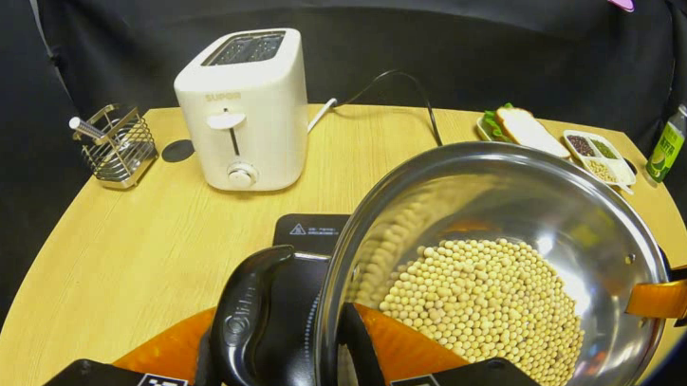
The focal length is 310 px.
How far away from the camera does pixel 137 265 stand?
24.6 cm

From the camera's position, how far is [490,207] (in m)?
0.22

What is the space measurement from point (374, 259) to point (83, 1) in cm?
67.2

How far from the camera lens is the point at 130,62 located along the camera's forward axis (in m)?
0.42

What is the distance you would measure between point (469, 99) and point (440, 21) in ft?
0.62

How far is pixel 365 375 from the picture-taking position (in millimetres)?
83

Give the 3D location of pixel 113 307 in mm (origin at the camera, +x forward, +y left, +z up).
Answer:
(206, 211, -130)

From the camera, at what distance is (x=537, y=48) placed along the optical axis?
0.47 meters

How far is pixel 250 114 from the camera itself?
0.826 feet

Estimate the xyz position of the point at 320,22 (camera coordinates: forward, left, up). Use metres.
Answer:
(0.435, 0.029, 0.325)

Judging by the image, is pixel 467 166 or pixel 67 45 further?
pixel 67 45

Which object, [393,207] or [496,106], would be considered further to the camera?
[496,106]

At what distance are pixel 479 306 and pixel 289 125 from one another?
0.24 m

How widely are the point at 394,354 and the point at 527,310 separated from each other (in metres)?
0.15

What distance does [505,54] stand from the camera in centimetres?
48.4

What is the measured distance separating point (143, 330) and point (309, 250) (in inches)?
6.82

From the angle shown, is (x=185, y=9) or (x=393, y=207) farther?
(x=185, y=9)

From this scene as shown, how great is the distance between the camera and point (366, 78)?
0.52 metres

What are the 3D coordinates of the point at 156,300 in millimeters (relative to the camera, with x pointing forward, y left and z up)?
(223, 166, -116)

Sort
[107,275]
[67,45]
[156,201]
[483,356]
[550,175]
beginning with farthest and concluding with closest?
1. [67,45]
2. [156,201]
3. [107,275]
4. [550,175]
5. [483,356]

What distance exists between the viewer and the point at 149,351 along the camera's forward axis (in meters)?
0.08

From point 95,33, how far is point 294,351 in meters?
0.66

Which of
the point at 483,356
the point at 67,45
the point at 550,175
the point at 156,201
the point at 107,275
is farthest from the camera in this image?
the point at 67,45
